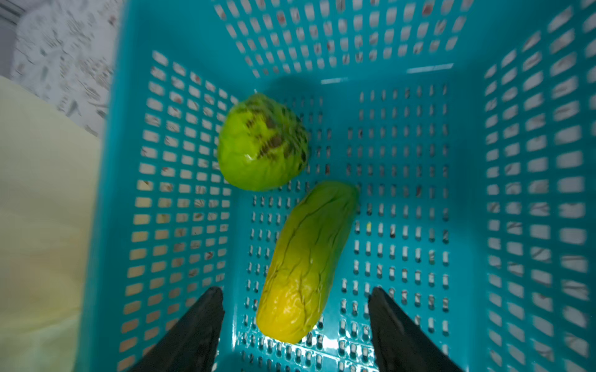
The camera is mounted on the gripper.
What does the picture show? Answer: A robot's dark gripper fingers reach into a teal perforated basket holding a long yellow-green object and a rounder green one.
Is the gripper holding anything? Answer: No, nothing is held.
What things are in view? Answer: Teal basket, long yellow-green object, rounder green object, dark gripper fingers
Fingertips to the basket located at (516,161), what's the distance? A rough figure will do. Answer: Estimated at 0.14 m.
